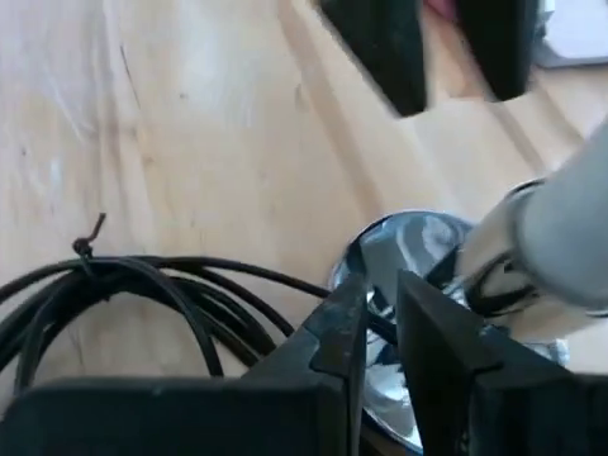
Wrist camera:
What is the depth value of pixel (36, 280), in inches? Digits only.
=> 5.5
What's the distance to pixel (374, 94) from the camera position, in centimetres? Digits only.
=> 22.9
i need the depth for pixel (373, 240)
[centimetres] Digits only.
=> 16.2
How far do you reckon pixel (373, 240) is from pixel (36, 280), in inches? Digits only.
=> 4.6
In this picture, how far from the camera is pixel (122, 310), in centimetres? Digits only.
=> 14.8
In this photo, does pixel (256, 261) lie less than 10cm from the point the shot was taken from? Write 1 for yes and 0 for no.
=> 0
